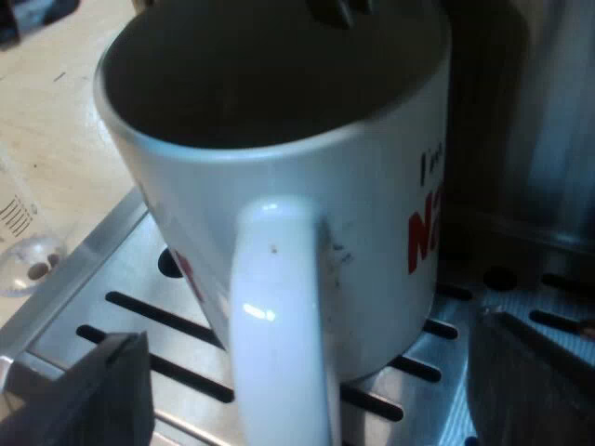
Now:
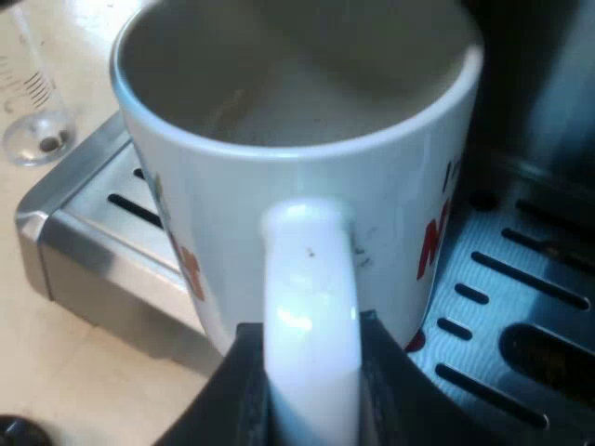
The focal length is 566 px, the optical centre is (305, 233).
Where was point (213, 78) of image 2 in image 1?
hidden
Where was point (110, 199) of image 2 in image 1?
[78, 331]
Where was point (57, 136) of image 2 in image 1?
[46, 260]
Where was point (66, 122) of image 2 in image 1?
[56, 244]
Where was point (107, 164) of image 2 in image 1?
[77, 291]
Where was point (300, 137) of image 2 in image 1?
hidden
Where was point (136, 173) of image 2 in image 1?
[107, 297]
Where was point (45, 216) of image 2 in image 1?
[8, 360]
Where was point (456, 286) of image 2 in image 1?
hidden
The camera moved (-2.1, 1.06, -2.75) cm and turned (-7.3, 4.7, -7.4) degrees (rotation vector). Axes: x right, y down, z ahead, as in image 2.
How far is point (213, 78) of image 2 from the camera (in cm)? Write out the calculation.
In image 1: hidden, so can't triangulate
Estimated depth ≈ 16.6 cm
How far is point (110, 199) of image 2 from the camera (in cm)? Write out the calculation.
In image 1: (78, 331)
Lens distortion: small
Without the rotation = (78, 331) rotated by (7.3, -4.7, 7.4) degrees = (19, 227)
Shift in x = 19 - 110 = -91 px
Pixels from centre = 19 - 305 = -286 px
Depth = (focal length × move right - pixels from centre × move ahead) / shift = (566 × (-2.1) - (-286) × (-2.75)) / (-91) = (-1188.6 - 786.5) / (-91) = -1975.1 / (-91) = 21.7 cm
